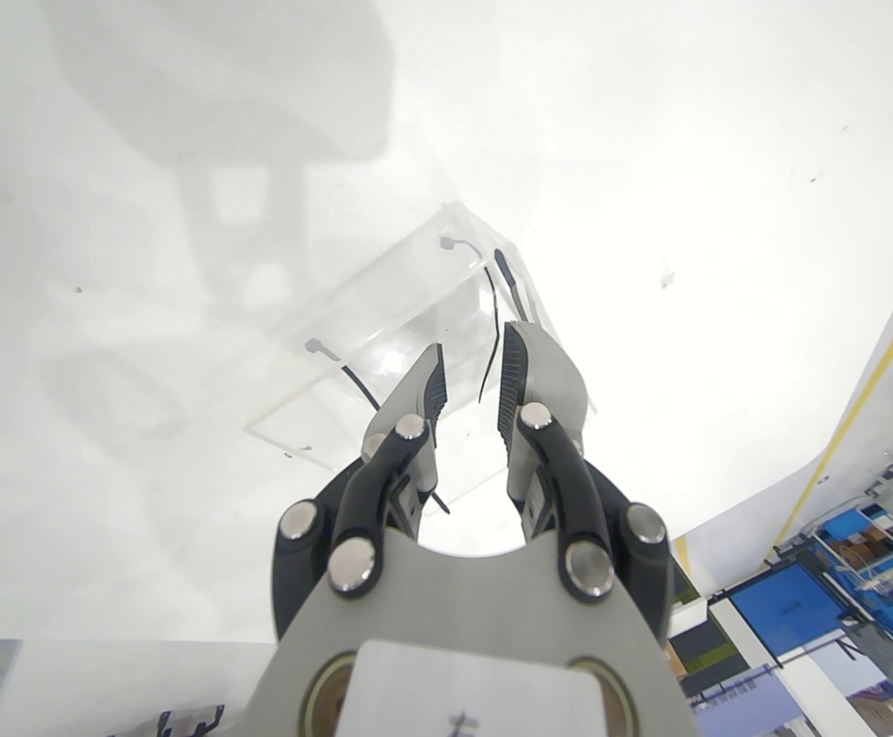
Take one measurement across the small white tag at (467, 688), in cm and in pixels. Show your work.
Physical size ≈ 3.6 cm
Edge pixels: (348, 688), (600, 688)
Size in the image = 600 - 348 = 252 px
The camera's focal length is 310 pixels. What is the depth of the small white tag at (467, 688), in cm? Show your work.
Depth = focal length * physical size / size in the image = 310 * 3.6 / 252 = 4.4 cm
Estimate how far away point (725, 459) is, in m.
0.321
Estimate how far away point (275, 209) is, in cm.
9.7
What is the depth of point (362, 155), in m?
0.095
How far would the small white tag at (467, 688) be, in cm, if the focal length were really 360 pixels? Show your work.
Depth = focal length * physical size / size in the image = 360 * 3.6 / 252 = 5.1 cm
